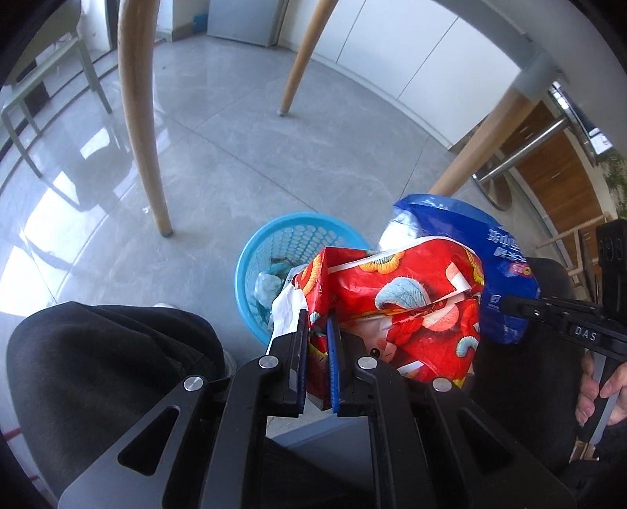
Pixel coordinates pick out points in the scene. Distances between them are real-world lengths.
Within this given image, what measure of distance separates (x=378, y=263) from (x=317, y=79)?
1.223 meters

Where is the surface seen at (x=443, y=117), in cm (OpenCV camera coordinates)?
(62.4, -70.0, 92.0)

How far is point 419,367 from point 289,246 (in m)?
0.472

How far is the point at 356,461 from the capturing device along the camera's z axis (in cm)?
17.5

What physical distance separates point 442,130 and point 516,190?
0.856 metres

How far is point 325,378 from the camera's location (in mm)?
97

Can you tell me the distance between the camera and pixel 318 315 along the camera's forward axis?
0.103m

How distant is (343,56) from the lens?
0.906 metres

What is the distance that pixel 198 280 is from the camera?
0.595 meters

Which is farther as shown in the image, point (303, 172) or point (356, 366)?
point (303, 172)

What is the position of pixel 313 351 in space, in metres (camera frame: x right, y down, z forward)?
(-0.002, 0.040, 0.101)

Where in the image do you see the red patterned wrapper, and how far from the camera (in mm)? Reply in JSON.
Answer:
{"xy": [396, 297], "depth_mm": 100}

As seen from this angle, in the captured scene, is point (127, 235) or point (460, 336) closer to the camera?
point (460, 336)

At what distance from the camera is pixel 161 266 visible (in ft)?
1.878

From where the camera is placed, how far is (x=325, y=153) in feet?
2.679

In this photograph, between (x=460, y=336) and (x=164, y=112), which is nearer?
(x=460, y=336)

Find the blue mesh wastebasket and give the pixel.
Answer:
(270, 250)

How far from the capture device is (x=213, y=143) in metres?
0.713

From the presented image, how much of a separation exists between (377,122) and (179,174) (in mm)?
857
